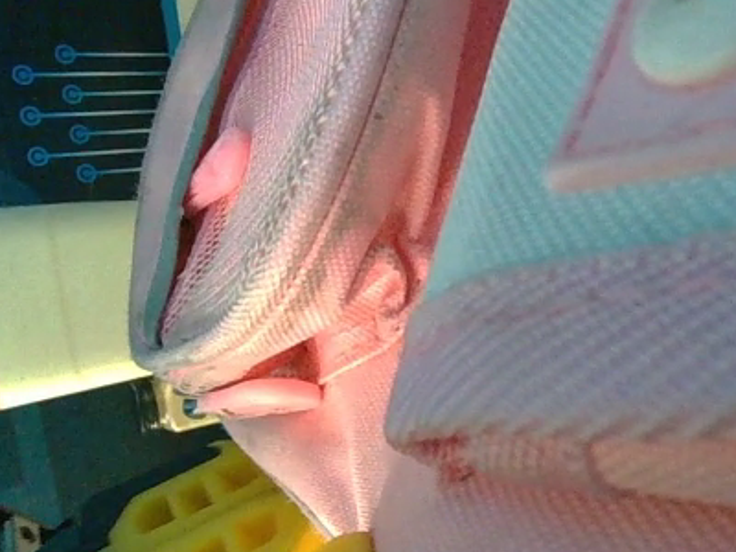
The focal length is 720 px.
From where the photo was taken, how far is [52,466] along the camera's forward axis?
0.68m

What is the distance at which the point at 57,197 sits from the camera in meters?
0.68

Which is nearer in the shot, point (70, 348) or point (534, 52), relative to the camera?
point (534, 52)

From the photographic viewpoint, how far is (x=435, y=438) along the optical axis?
0.06m

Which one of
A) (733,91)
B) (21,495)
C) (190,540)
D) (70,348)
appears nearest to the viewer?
(733,91)

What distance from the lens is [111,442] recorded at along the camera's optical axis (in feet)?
2.31

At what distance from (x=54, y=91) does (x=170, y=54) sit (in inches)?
4.51

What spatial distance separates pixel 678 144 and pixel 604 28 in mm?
15

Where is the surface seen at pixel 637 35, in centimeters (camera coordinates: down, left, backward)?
(-2.0, -2.2, -5.9)

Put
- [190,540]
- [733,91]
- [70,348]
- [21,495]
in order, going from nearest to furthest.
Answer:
[733,91], [190,540], [70,348], [21,495]

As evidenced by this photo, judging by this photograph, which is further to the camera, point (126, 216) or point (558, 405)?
point (126, 216)

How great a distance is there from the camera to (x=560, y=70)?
0.07 metres

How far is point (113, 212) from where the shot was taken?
502 mm

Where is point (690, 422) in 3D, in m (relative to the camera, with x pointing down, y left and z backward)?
(0.009, -0.021, -0.045)

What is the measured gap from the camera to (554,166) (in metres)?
0.06

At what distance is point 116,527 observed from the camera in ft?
0.60

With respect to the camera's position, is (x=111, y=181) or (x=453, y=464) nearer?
(x=453, y=464)

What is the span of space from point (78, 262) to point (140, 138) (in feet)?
0.88

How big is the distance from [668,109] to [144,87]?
0.73 meters

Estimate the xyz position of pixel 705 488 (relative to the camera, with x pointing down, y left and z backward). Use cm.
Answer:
(1.4, -2.2, -4.6)

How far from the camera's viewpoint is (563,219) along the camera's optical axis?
5.9 cm
